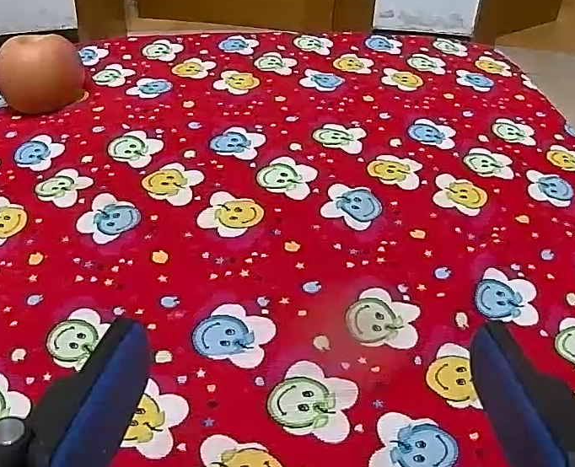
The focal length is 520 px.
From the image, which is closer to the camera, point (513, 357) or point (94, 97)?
point (513, 357)

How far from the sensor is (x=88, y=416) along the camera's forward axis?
0.08 meters

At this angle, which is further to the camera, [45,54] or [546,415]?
[45,54]

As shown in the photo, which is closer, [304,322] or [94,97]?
[304,322]

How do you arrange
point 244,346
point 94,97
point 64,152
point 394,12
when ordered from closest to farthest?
1. point 244,346
2. point 64,152
3. point 94,97
4. point 394,12

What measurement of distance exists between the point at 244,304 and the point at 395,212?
0.371ft

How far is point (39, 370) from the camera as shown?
220mm

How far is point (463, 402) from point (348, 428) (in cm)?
5.4

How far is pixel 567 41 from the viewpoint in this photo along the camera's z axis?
6.464 feet

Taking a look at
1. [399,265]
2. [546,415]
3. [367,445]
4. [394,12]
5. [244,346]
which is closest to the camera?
[546,415]

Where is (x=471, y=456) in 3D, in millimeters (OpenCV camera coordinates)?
(77, 97, 198)

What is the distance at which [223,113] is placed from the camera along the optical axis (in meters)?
0.38

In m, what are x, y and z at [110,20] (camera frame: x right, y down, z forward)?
(-0.626, -0.724, 1.617)

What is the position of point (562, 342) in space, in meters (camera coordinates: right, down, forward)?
(0.141, 0.059, 0.238)

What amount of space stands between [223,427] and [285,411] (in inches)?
1.07

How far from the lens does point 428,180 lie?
33.1 cm

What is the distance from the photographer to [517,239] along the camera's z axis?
293mm

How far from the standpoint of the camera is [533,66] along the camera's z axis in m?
1.75

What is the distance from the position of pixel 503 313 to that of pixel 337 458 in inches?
4.72

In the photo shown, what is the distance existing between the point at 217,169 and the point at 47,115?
0.17 m

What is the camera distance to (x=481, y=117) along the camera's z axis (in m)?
0.40

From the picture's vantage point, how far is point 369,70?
447mm

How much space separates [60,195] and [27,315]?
0.303 ft
